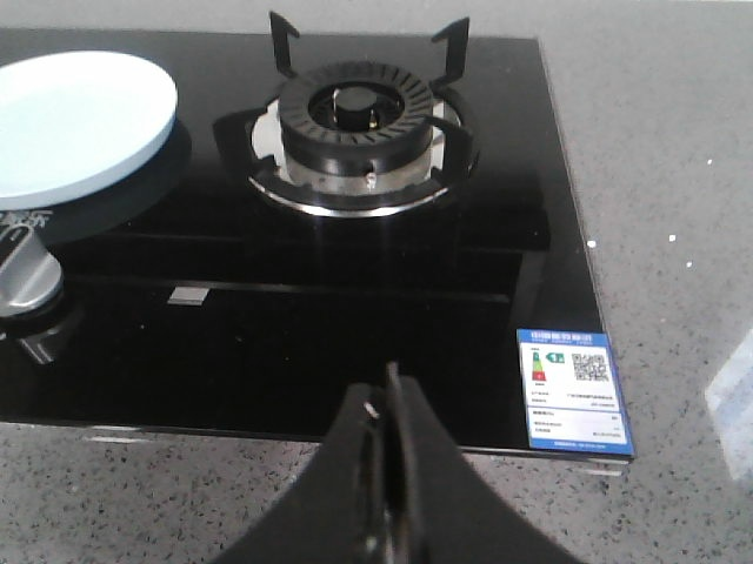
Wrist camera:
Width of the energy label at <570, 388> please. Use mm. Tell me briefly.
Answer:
Around 46 mm across.
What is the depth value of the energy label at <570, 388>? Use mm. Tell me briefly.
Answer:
281 mm, roughly.
